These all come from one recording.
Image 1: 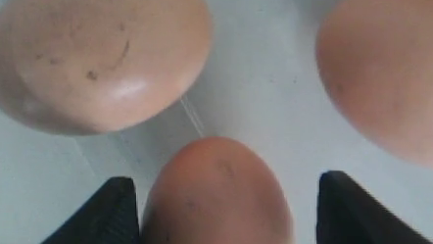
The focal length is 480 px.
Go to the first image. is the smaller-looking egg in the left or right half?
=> right
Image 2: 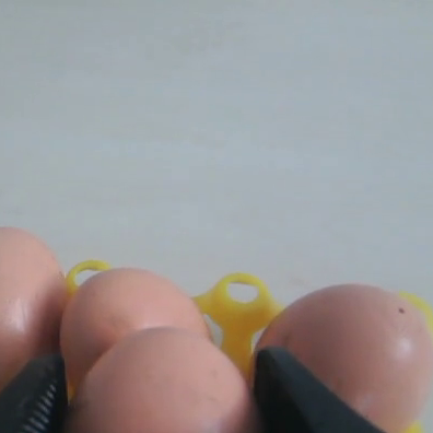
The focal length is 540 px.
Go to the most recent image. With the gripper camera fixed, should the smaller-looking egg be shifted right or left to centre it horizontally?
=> right
